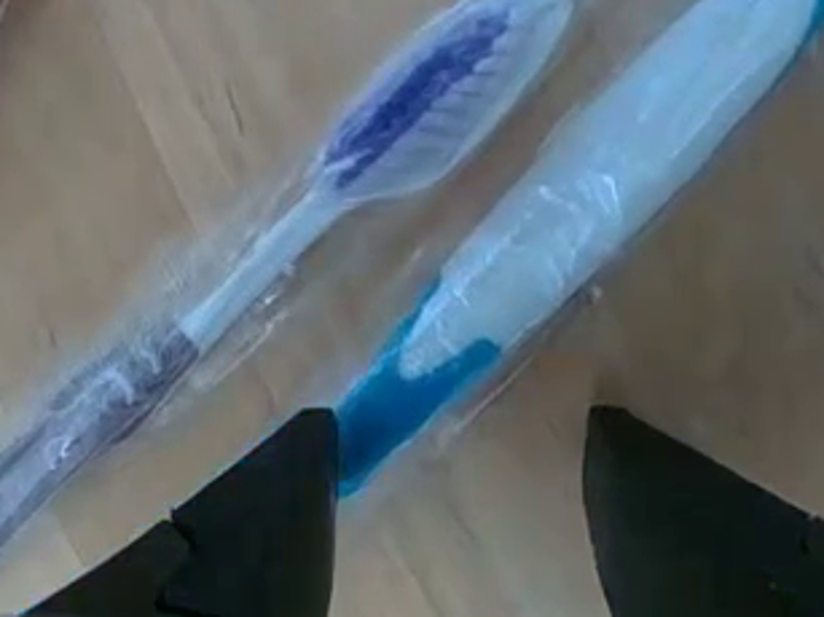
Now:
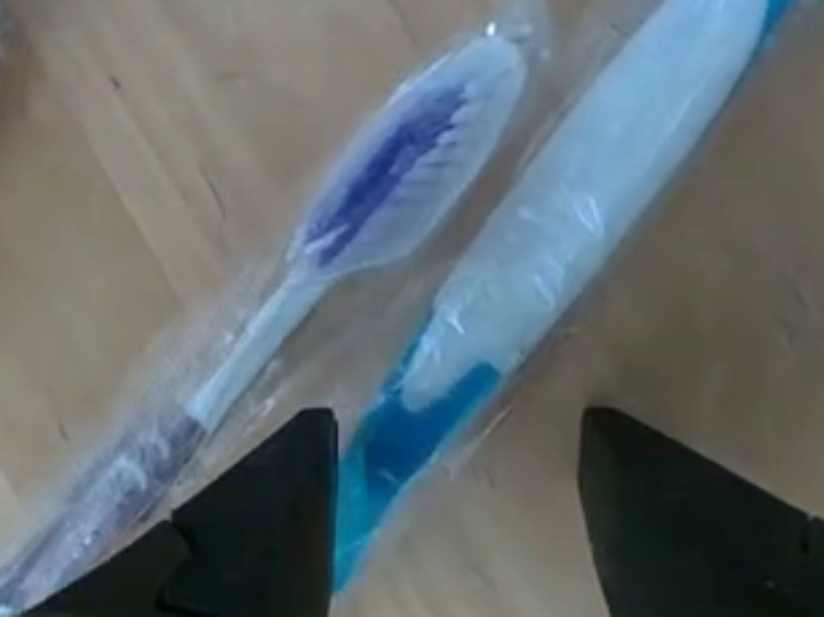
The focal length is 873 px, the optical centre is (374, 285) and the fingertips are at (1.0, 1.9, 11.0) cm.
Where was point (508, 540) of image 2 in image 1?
[494, 490]
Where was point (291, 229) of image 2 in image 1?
[311, 147]
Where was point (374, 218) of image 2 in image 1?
[399, 144]
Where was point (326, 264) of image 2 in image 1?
[344, 186]
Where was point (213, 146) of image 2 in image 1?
[236, 57]
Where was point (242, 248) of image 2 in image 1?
[258, 164]
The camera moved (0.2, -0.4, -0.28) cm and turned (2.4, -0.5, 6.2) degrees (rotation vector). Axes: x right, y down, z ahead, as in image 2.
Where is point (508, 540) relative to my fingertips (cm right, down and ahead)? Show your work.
Match in image 1: (494, 490)
Lens distortion: small
With the camera's turn undone = (494, 490) rotated by (-2.4, 0.5, -6.2) degrees = (527, 514)
Disparity in y = 514 - 540 = -26 px
Pixels from centre = 514 - 285 = 229 px
Depth = (focal length · move down - pixels from centre · move ahead) / disparity = (873 · (-0.4) - 229 · (-0.28)) / (-26) = (-349.2 - (-64.12)) / (-26) = -285.08 / (-26) = 11.0 cm
Right of the camera = (x - centre x) · depth / focal length = (508 - 374) · 11.0 / 873 = 1.7 cm
Down from the camera = (y - centre y) · depth / focal length = (540 - 285) · 11.0 / 873 = 3.2 cm
From the fingertips = (right, down, depth) - fingertips = (1.7, 3.2, 11.0) - (1.0, 1.9, 11.0) = (0.7, 1.3, 0.0) cm
Between the fingers? maybe
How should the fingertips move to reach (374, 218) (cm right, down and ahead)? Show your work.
Match in image 1: (399, 144)
Lens distortion: small
With the camera's turn undone = (399, 144) rotated by (-2.4, 0.5, -6.2) degrees = (393, 179)
Disparity in y = 179 - 218 = -39 px
Pixels from centre = 179 - 285 = -106 px
Depth = (focal length · move down - pixels from centre · move ahead) / disparity = (873 · (-0.4) - (-106) · (-0.28)) / (-39) = (-349.2 - 29.68) / (-39) = -378.88 / (-39) = 9.7 cm
Right of the camera = (x - centre x) · depth / focal length = (374 - 374) · 9.7 / 873 = 0.0 cm
Down from the camera = (y - centre y) · depth / focal length = (218 - 285) · 9.7 / 873 = -0.7 cm
From the fingertips = (right, down, depth) - fingertips = (0.0, -0.7, 9.7) - (1.0, 1.9, 11.0) = (-1.0, -2.6, -1.3) cm
Between the fingers? no
